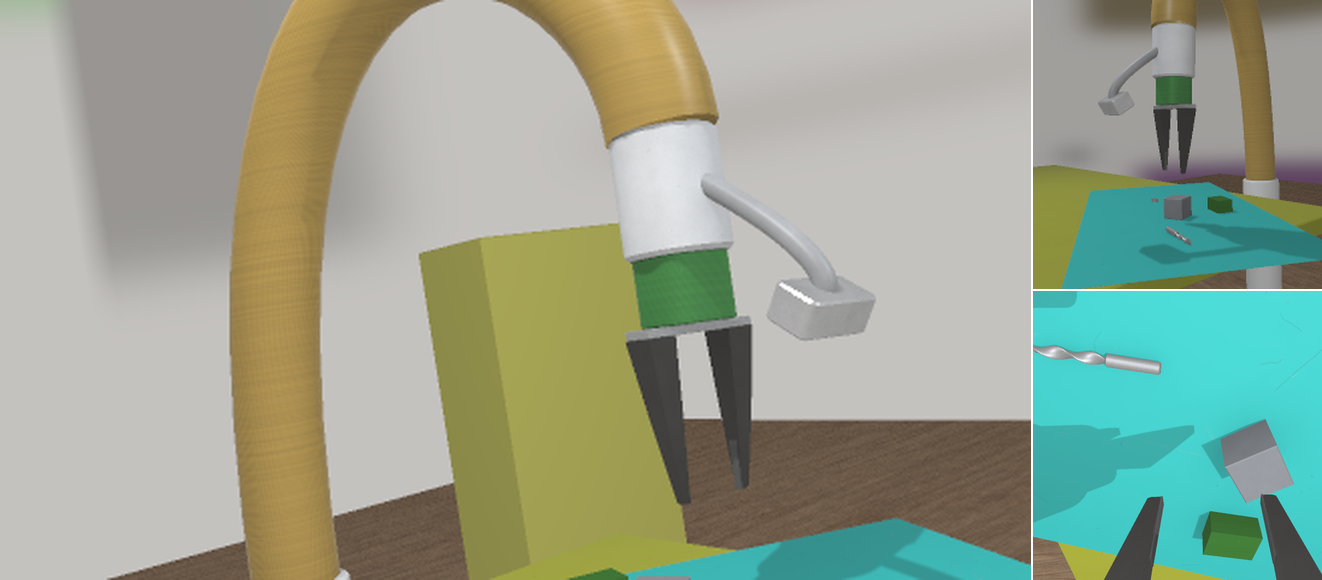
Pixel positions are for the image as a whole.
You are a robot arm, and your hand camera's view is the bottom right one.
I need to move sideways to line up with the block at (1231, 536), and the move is 0.7 inches to the right.
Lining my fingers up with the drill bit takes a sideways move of 2.6 inches to the left.
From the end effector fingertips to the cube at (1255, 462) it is 2.4 inches.
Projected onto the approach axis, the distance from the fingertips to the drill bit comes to 3.1 inches.
